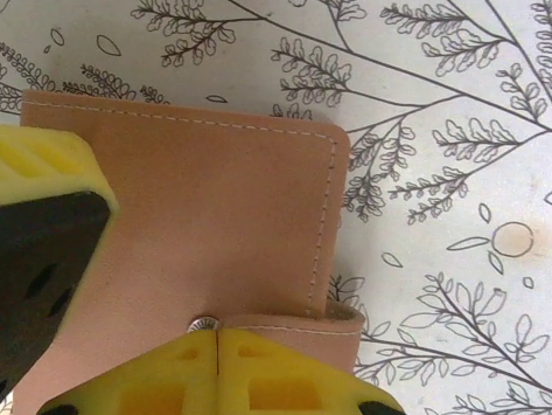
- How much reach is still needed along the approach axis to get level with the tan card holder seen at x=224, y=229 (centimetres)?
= 2.1
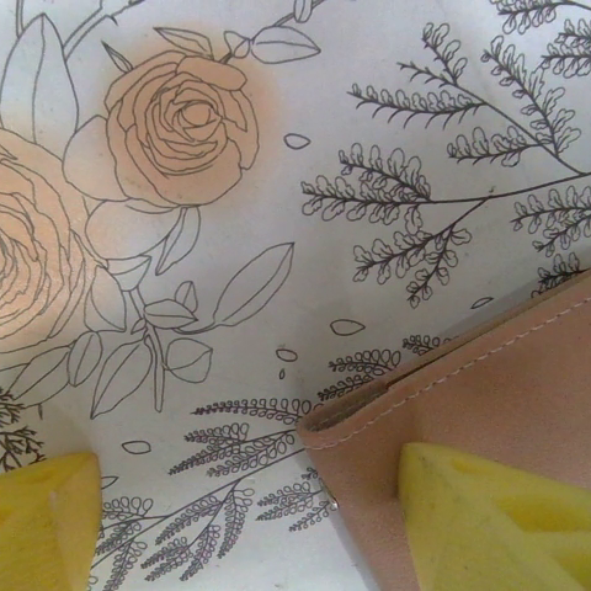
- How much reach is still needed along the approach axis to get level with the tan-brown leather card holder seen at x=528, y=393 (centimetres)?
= 0.6
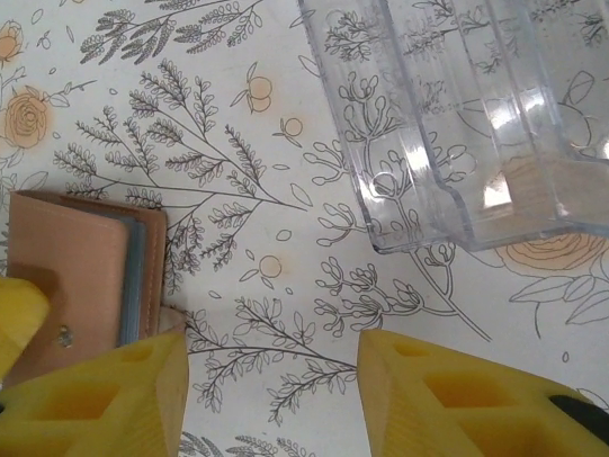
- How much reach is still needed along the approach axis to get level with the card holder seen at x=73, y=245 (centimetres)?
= 7.7
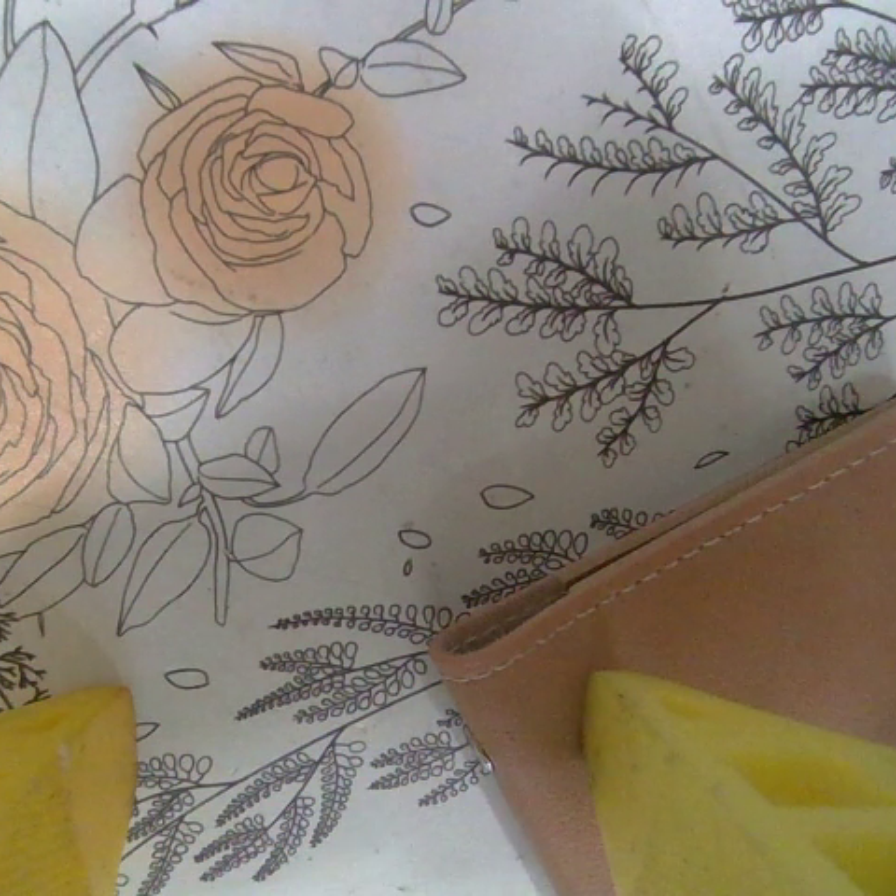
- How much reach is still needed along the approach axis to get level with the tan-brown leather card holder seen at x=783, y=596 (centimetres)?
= 0.6
